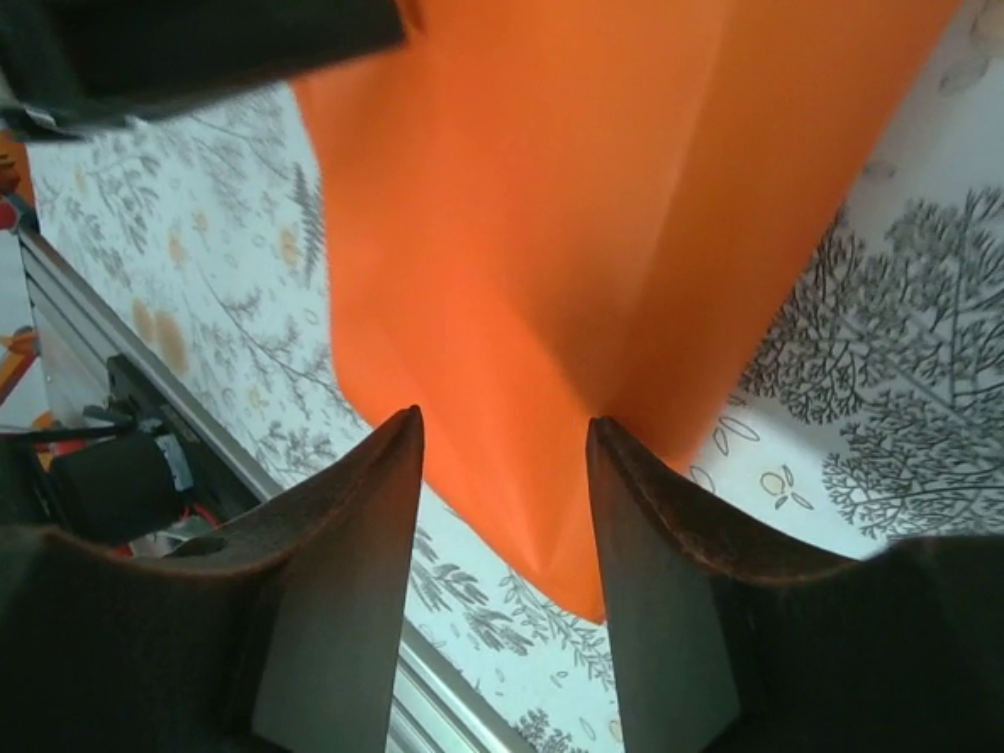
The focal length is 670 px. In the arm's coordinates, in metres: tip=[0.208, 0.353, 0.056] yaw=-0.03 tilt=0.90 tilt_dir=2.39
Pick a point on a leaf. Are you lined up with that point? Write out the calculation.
Leaf: at (960, 75)
Spot straight below the gripper: (576, 396)
Gap right in the picture: about 0.067 m
Gap up in the picture: about 0.073 m
Picture right, in the arm's axes = (cos(yaw), sin(yaw)) = (cos(-0.03), sin(-0.03)) = (1.000, -0.030)
Picture up, in the arm's axes = (-sin(yaw), cos(yaw)) = (0.030, 1.000)
Move = gap right * picture right + gap up * picture up = 0.067 * (1.000, -0.030) + 0.073 * (0.030, 1.000) = (0.069, 0.071) m
New position = tip + move = (0.208, 0.353) + (0.069, 0.071) = (0.277, 0.424) m
Distance to move = sqrt(0.069^2 + 0.071^2) = 0.099 m
Lined up (within 0.02 m)? 0.099 >= 0.02, so no
